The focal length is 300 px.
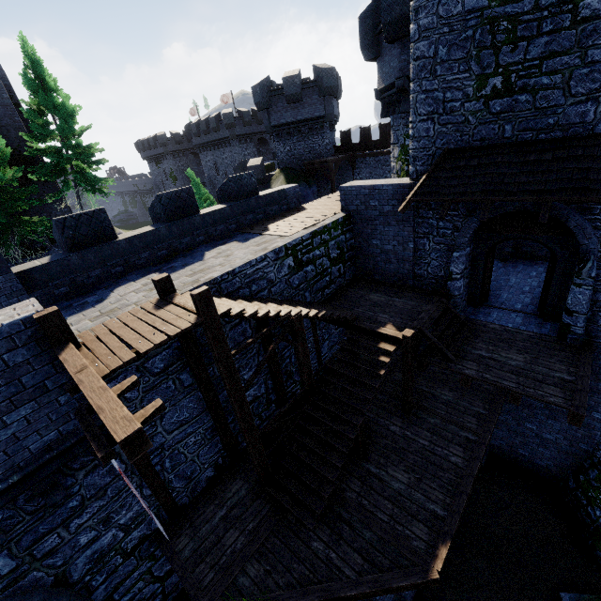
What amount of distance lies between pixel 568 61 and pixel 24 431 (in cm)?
1324

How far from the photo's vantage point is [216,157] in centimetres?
4575

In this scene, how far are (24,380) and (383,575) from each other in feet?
27.1

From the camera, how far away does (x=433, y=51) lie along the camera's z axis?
8133mm

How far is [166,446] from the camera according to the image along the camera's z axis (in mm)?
7922

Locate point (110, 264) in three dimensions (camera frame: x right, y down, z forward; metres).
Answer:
(-5.80, -1.10, 9.17)

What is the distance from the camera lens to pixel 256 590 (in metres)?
6.88

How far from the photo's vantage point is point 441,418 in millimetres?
9992

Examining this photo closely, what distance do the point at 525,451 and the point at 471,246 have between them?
828 cm

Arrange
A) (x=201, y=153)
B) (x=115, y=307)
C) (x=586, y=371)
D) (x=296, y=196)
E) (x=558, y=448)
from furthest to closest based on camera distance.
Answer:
(x=201, y=153) → (x=296, y=196) → (x=558, y=448) → (x=586, y=371) → (x=115, y=307)

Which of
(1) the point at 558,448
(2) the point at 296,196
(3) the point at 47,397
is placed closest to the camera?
(3) the point at 47,397

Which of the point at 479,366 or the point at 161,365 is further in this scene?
the point at 479,366

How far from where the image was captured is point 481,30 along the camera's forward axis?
736cm

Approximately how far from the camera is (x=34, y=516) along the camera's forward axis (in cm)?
604

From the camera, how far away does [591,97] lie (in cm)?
669

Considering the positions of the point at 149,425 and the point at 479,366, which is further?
the point at 479,366

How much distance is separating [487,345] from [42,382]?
11163 mm

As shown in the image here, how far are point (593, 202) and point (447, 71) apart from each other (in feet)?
16.5

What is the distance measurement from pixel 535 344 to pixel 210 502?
1076 centimetres

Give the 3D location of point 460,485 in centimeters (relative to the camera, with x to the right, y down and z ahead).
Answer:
(431, 497, 809)

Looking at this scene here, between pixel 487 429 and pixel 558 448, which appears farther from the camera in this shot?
pixel 558 448

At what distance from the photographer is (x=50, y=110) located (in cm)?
2045

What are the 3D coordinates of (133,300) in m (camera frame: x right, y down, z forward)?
(-4.13, 0.01, 7.45)
